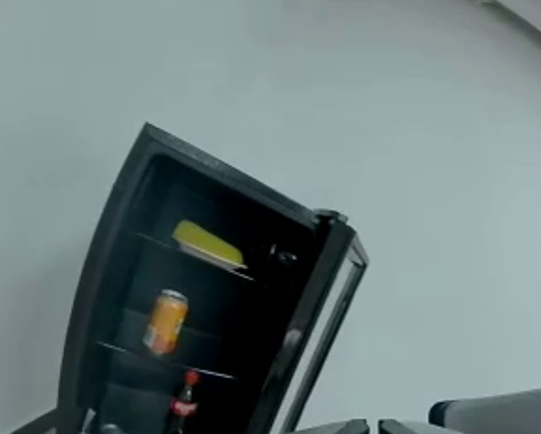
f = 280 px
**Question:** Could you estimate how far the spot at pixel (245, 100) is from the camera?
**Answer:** That's 123.2 centimeters.

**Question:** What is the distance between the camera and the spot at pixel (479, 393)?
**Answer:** The depth is 85.8 centimeters.

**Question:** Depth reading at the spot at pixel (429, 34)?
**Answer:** That's 120.3 centimeters.

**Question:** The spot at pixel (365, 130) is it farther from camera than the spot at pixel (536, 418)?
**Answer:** yes

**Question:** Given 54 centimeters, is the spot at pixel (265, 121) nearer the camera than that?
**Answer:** no

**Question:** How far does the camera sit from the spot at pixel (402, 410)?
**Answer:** Its depth is about 92.0 centimeters.

